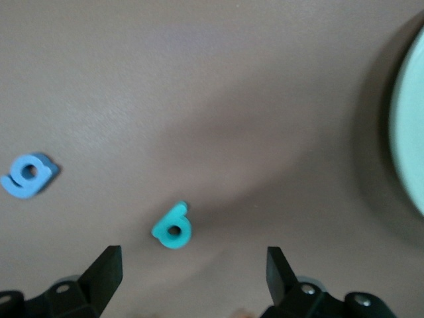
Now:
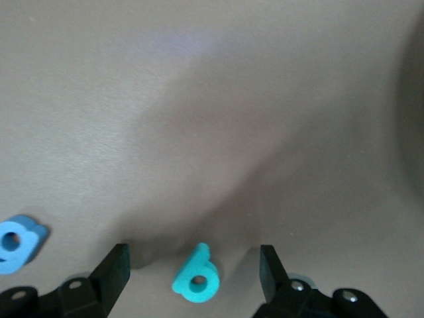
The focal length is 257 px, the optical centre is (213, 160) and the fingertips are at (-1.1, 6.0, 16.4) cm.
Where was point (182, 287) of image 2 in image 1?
[160, 233]
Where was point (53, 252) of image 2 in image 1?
[62, 188]
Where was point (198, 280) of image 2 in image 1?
[174, 230]
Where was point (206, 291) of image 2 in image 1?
[179, 239]
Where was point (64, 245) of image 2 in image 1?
[71, 184]
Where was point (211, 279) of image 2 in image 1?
[185, 230]
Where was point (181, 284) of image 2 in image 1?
[160, 230]
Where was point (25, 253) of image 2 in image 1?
[38, 184]
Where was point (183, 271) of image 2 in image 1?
[163, 220]
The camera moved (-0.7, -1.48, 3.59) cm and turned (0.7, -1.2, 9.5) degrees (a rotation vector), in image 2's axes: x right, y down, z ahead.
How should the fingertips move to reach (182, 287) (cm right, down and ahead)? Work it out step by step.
Same point in image 1: (160, 233)
Lens distortion: small
Without the rotation = (160, 233) rotated by (-0.7, 1.2, -9.5) degrees = (178, 243)
Disparity in y = 243 - 287 = -44 px
Pixels from centre = 243 - 160 = 83 px
Depth = (focal length × move down - pixels from centre × move ahead) / disparity = (257 × (-1.48) - 83 × 3.59) / (-44) = (-380.36 - 297.97) / (-44) = -678.33 / (-44) = 15.4 cm
Right of the camera = (x - centre x) × depth / focal length = (182 - 213) × 15.4 / 257 = -1.9 cm
Down from the camera = (y - centre y) × depth / focal length = (287 - 160) × 15.4 / 257 = 7.6 cm
From the fingertips = (right, down, depth) - fingertips = (-1.9, 7.6, 15.4) - (-1.1, 6.0, 16.4) = (-0.8, 1.6, -1.0) cm
Is that point where the fingertips would close? maybe
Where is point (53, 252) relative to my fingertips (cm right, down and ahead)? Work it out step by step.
Same point in image 1: (62, 188)
Lens distortion: small
Without the rotation = (62, 188) rotated by (-0.7, 1.2, -9.5) degrees = (76, 215)
Disparity in y = 215 - 252 = -37 px
Pixels from centre = 215 - 160 = 55 px
Depth = (focal length × move down - pixels from centre × move ahead) / disparity = (257 × (-1.48) - 55 × 3.59) / (-37) = (-380.36 - 197.45) / (-37) = -577.81 / (-37) = 15.6 cm
Right of the camera = (x - centre x) × depth / focal length = (53 - 213) × 15.6 / 257 = -9.7 cm
Down from the camera = (y - centre y) × depth / focal length = (252 - 160) × 15.6 / 257 = 5.6 cm
From the fingertips = (right, down, depth) - fingertips = (-9.7, 5.6, 15.6) - (-1.1, 6.0, 16.4) = (-8.6, -0.4, -0.8) cm
Is that point where the fingertips would close? no
